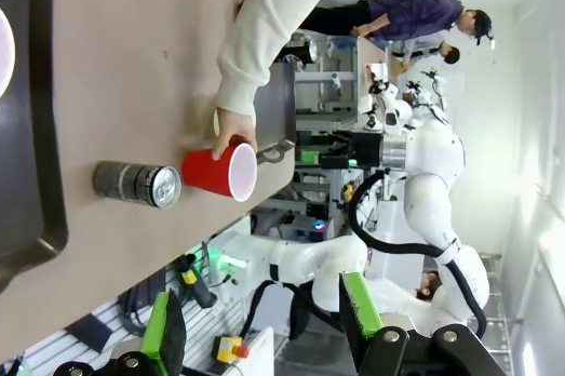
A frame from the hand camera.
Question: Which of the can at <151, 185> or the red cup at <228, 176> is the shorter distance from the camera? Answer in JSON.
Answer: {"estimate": "can"}

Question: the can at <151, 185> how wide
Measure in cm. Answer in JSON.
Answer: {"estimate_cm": 5.1}

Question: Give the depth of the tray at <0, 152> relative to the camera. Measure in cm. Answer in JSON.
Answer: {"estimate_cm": 40.3}

